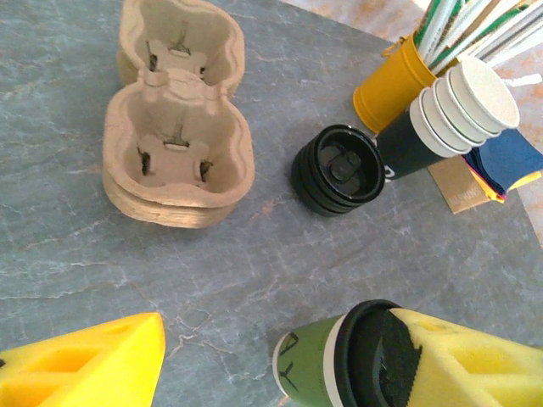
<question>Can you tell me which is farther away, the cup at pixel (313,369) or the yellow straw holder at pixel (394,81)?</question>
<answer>The yellow straw holder</answer>
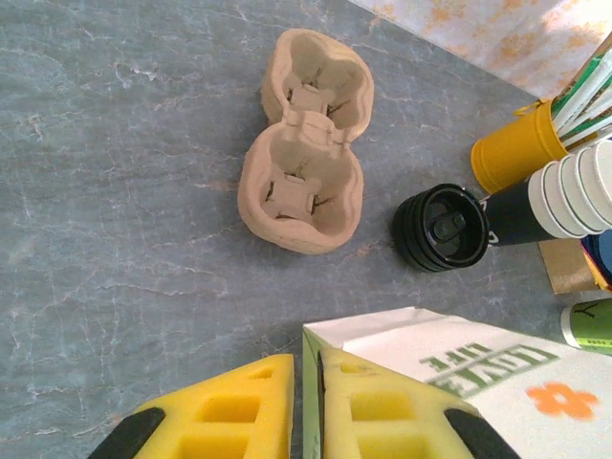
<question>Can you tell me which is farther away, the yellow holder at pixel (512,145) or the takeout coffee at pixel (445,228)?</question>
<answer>The yellow holder</answer>
